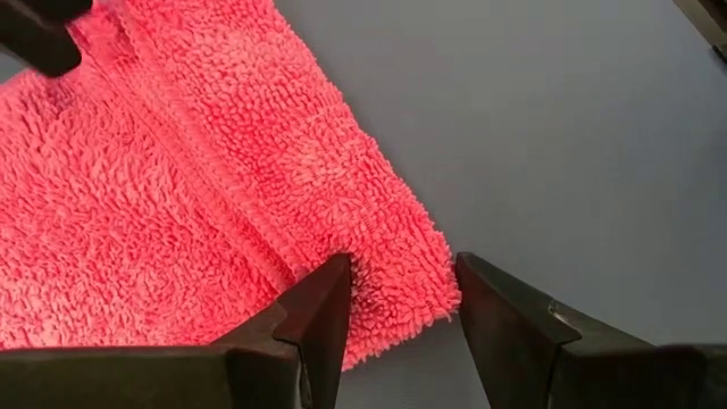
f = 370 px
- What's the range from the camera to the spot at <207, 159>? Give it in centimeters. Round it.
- Approximately 12 centimeters.
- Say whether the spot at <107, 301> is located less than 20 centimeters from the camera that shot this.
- Yep
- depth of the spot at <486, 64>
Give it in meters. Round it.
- 0.13 meters, roughly.
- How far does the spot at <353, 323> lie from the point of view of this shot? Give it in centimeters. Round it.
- Around 11 centimeters.
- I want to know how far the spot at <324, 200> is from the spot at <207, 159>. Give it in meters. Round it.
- About 0.04 meters, straight-line.
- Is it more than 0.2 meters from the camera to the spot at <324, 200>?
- Nope
